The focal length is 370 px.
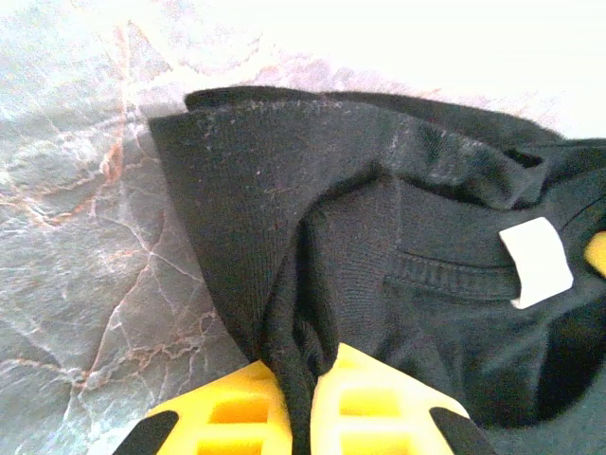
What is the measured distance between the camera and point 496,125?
160 mm

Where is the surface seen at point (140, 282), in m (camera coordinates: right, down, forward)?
(-0.041, 0.014, 0.096)

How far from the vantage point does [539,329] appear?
155mm

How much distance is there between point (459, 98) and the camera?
164 mm

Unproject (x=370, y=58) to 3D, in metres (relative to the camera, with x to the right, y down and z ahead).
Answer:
(0.026, -0.062, 0.134)

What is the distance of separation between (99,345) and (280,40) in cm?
10.0

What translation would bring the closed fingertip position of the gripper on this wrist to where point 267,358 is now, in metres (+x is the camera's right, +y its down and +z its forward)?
(-0.008, -0.008, -0.017)

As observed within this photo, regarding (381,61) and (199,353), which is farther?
(381,61)

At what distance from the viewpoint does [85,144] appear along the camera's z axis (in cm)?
8.8

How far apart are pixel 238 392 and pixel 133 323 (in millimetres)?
40

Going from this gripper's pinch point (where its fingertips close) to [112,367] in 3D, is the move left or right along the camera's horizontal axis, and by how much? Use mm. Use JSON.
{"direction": "left", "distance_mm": 48}

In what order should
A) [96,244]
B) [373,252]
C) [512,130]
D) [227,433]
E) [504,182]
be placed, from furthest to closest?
[512,130] > [504,182] > [373,252] > [96,244] > [227,433]

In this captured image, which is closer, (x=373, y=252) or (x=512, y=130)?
(x=373, y=252)

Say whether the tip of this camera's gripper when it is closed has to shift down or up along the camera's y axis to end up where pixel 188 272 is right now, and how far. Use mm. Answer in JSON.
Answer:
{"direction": "up", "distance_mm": 23}

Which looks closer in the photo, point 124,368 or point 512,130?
point 124,368

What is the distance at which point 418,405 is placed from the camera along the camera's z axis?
2.51 inches

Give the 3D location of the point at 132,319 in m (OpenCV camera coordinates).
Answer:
(-0.043, 0.024, 0.095)

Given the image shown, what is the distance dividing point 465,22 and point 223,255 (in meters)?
0.155

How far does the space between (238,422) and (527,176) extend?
0.130 meters

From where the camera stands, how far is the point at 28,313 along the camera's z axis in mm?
83

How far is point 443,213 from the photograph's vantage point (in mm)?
126

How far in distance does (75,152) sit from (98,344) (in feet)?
0.154

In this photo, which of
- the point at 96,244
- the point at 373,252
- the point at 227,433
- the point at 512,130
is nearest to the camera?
the point at 227,433

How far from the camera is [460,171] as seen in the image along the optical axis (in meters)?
0.131

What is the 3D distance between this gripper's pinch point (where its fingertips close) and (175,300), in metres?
0.038

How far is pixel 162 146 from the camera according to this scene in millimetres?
91
